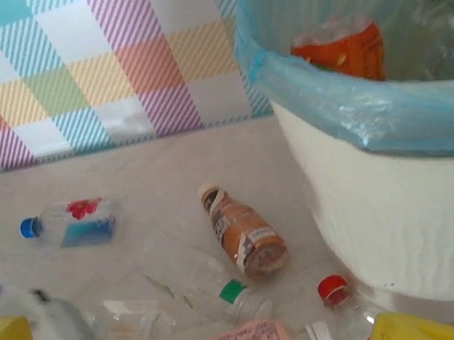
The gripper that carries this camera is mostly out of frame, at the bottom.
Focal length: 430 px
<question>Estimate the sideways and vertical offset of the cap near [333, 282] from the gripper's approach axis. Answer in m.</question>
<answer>0.138 m to the right / 0.215 m down</answer>
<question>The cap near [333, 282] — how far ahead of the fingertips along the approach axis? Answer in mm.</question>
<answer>272 mm</answer>
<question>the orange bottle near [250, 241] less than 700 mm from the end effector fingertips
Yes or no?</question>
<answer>yes</answer>
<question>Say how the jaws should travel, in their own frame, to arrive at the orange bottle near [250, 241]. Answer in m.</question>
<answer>0.058 m to the right / 0.197 m down / 0.317 m forward</answer>
